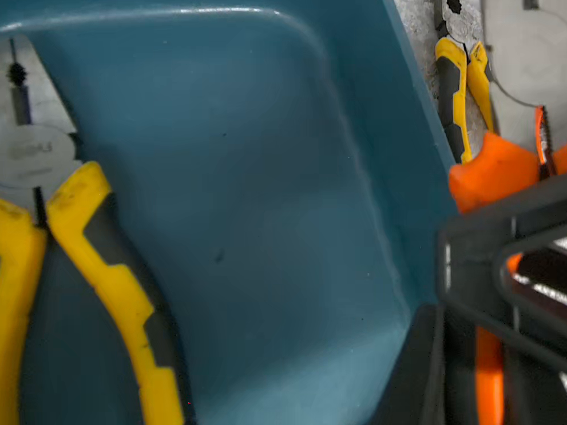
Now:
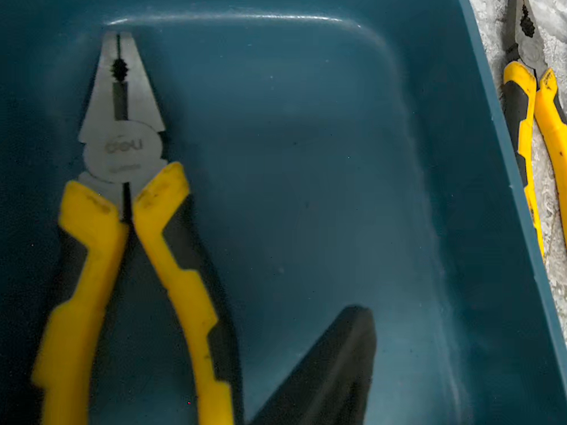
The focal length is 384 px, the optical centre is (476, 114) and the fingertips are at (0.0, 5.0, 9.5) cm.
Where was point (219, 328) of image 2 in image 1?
[156, 317]
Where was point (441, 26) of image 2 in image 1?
[360, 5]
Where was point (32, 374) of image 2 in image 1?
out of view
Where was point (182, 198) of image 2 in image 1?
[103, 196]
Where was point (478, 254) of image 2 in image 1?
[416, 219]
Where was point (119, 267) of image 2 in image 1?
[39, 271]
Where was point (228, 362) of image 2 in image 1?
[169, 350]
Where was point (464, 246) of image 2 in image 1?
[405, 213]
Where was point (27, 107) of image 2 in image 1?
out of view
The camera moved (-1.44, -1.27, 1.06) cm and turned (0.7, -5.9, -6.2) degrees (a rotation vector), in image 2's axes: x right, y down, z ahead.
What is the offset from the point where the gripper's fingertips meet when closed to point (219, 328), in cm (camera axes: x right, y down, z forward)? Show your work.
In image 1: (156, 317)
Lens distortion: small
Without the rotation = (156, 317) rotated by (-0.7, 5.9, 6.2) degrees = (198, 276)
Parallax in y = 276 - 328 = -52 px
Pixels from centre = 276 - 114 = 162 px
Depth = (focal length * move down - pixels from centre * move ahead) / parallax = (384 * (-1.27) - 162 * 1.06) / (-52) = (-487.68 - 171.72) / (-52) = -659.4 / (-52) = 12.7 cm
Right of the camera ≈ -8.5 cm
Down from the camera ≈ 6.7 cm
Offset = (right, down, depth) - fingertips = (-8.5, 6.7, 12.7) - (0.0, 5.0, 9.5) = (-8.5, 1.7, 3.2) cm
Between the fingers? no
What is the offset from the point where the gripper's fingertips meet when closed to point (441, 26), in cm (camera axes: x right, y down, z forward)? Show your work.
In image 1: (360, 5)
Lens distortion: small
Without the rotation = (360, 5) rotated by (-0.7, 5.9, 6.2) degrees = (414, 3)
Parallax in x = 414 - 441 = -27 px
Pixels from centre = 414 - 476 = -62 px
Depth = (focal length * move right - pixels from centre * move ahead) / parallax = (384 * (-1.44) - (-62) * 1.06) / (-27) = (-552.96 - (-65.72)) / (-27) = -487.24 / (-27) = 18.0 cm
Right of the camera ≈ -1.6 cm
Down from the camera ≈ -3.9 cm
Offset = (right, down, depth) - fingertips = (-1.6, -3.9, 18.0) - (0.0, 5.0, 9.5) = (-1.6, -8.9, 8.5) cm
Between the fingers? no
